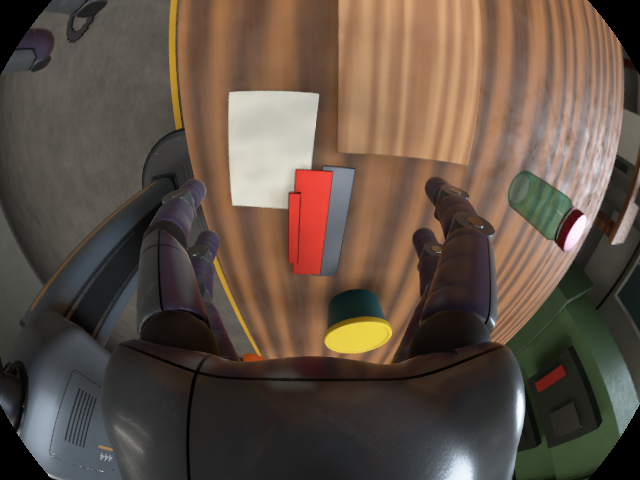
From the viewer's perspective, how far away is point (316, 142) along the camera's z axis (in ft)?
0.670

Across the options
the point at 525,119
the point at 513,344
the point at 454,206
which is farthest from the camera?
the point at 513,344

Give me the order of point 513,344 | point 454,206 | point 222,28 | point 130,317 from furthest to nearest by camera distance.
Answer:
1. point 130,317
2. point 513,344
3. point 222,28
4. point 454,206

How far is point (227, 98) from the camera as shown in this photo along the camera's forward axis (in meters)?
0.171

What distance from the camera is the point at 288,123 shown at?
189mm

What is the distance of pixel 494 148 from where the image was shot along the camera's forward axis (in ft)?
0.643

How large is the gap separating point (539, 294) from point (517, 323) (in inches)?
6.39

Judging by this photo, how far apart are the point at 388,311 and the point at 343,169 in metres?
0.279

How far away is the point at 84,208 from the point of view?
3.312 ft

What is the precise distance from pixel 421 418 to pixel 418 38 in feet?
0.842

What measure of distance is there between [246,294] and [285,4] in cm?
39.5

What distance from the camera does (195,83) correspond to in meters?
0.156

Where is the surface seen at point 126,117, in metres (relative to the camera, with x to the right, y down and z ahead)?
(-1.079, -0.683, 0.722)

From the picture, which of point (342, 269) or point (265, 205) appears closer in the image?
point (265, 205)

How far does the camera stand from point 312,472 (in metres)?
0.015

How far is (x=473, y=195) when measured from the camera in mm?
237

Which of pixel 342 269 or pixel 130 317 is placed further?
pixel 130 317

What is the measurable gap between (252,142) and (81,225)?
228.1cm

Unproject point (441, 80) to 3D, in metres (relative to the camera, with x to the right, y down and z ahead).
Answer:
(0.122, -0.161, 0.152)

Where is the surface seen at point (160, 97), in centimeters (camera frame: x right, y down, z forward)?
(-79.7, -71.2, 70.7)

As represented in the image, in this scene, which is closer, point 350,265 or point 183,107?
point 183,107

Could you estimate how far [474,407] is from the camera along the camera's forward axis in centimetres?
2.1
